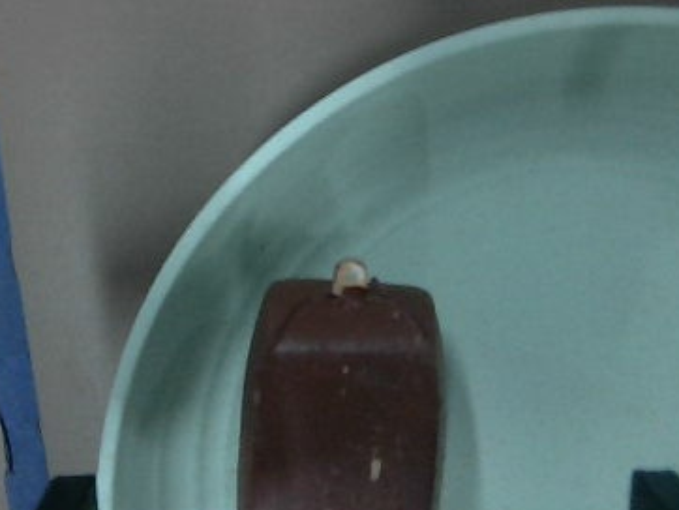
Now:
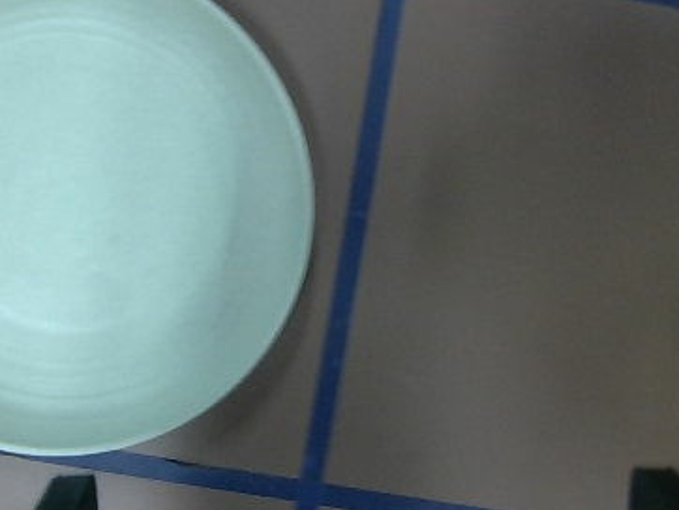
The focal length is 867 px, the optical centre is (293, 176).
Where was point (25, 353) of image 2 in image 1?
out of view
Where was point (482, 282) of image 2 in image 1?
out of view
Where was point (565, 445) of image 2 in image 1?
out of view
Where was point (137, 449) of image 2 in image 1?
out of view
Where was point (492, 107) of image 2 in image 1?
out of view
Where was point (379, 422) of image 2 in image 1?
out of view
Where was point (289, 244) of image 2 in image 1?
out of view
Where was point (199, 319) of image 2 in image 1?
out of view
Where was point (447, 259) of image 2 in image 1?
out of view
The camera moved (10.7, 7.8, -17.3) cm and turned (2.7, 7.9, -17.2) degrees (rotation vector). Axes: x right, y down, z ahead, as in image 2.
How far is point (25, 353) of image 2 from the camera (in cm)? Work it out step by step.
Match in image 1: out of view, so can't triangulate
Depth ~ 36.1 cm
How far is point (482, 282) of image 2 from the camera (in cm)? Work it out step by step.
Match in image 1: out of view, so can't triangulate
Depth ~ 37.8 cm
